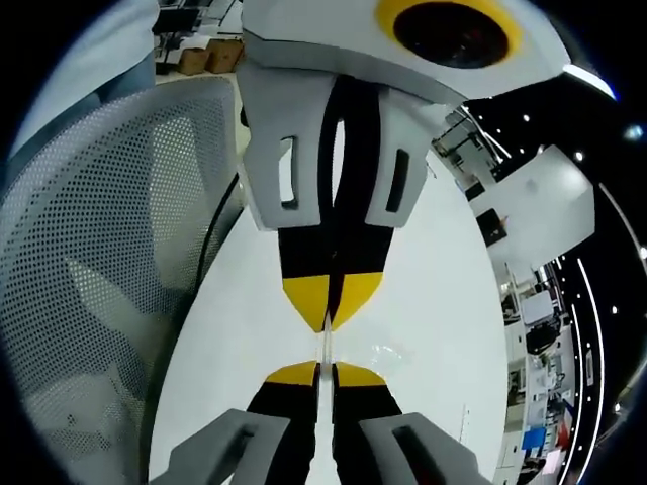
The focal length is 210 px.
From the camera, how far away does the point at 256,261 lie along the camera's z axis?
0.770 ft

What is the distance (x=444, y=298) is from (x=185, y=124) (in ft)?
1.82

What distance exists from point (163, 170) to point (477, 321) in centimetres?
79.0

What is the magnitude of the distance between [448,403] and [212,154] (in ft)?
1.85

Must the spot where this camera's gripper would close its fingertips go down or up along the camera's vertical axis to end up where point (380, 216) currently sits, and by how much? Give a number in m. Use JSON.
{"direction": "up", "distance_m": 0.074}

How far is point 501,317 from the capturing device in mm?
772

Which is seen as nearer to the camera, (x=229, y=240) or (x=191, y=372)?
(x=191, y=372)

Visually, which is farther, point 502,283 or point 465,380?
point 502,283

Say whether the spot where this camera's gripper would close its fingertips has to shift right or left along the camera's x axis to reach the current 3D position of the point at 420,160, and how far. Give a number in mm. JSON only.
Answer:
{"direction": "right", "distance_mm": 31}

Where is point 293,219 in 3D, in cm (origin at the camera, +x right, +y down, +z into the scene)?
(-1.2, -1.5, 8.6)

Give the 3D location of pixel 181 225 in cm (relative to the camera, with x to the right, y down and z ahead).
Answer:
(-13.8, -3.1, 17.2)

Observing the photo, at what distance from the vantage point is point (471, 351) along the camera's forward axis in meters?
0.44

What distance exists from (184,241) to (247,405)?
0.17 metres

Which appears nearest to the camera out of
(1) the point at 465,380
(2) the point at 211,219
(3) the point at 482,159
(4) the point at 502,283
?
(2) the point at 211,219

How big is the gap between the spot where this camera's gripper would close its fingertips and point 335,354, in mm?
125

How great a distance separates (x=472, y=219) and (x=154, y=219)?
147.0 centimetres

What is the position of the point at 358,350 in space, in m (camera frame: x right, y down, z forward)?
(0.045, 0.121, 0.257)

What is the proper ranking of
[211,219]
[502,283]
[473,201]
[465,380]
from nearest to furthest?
[211,219] < [465,380] < [502,283] < [473,201]

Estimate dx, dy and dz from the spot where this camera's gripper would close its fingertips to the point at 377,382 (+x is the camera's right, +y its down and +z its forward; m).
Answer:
(0.013, 0.002, -0.043)

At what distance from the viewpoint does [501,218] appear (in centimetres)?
172.8

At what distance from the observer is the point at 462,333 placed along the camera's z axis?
43.8 cm

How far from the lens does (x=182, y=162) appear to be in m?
0.14

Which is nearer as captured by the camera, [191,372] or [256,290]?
[191,372]

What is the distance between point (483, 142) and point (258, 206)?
5.46m

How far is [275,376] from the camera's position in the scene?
86mm

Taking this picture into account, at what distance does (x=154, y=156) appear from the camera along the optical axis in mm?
108

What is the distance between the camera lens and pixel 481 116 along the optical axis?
301.1cm
